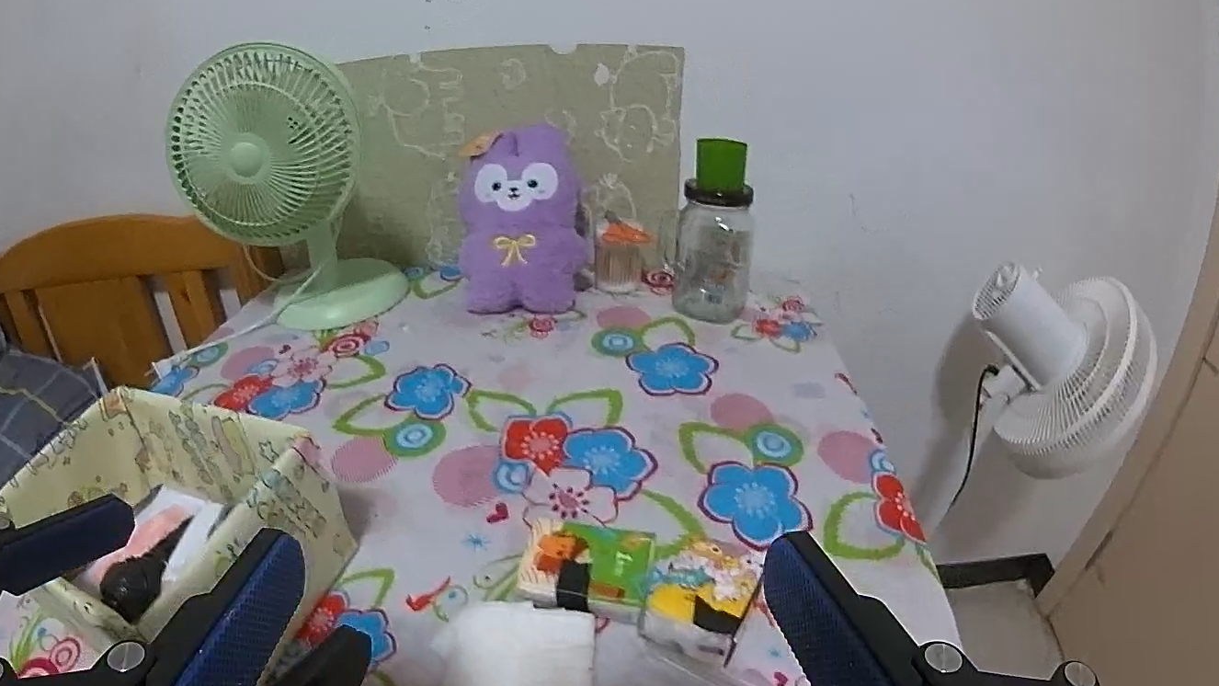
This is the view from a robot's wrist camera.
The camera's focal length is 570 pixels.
Query: If both were equally far from the lens, would the white cloth at pixel (518,664) block more of the view behind it than the purple plush toy at pixel (524,249)? Answer in JSON.
Result: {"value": "no"}
Query: Would pushing the green desk fan at pixel (263,125) away from the purple plush toy at pixel (524,249) send it rightward in this image? Answer in JSON.
Result: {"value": "no"}
Query: If a sideways scanning beam hits the green desk fan at pixel (263,125) after the purple plush toy at pixel (524,249), is it travelling toward the right or left? Answer in JSON.
Result: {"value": "left"}
